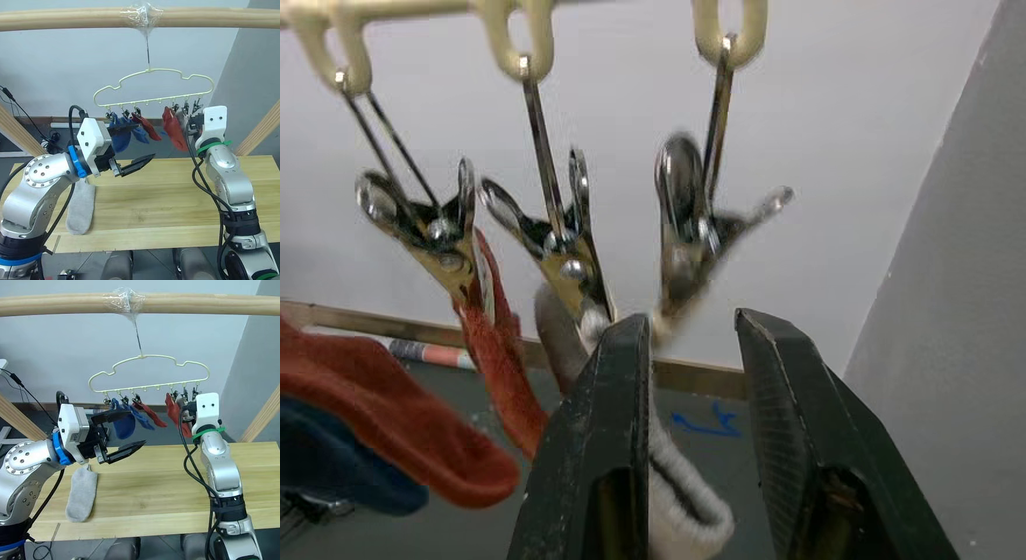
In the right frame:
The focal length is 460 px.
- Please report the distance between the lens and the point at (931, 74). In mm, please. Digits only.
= 650
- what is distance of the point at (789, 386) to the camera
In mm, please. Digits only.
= 72
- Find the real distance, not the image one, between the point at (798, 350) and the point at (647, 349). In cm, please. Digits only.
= 2.8
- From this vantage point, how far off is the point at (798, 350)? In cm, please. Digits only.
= 7.9
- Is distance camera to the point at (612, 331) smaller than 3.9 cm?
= no
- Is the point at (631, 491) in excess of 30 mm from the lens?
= yes
